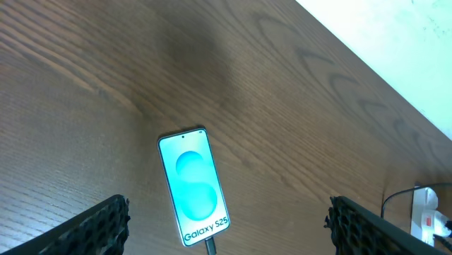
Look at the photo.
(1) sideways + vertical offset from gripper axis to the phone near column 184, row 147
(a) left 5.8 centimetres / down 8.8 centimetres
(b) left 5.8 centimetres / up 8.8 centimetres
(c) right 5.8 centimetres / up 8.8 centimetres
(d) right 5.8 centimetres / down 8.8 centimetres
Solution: (a)
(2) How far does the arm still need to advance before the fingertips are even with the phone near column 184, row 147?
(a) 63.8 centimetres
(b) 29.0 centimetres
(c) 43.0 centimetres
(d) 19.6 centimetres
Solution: (d)
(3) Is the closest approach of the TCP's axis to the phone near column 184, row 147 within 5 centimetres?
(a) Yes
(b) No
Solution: (b)
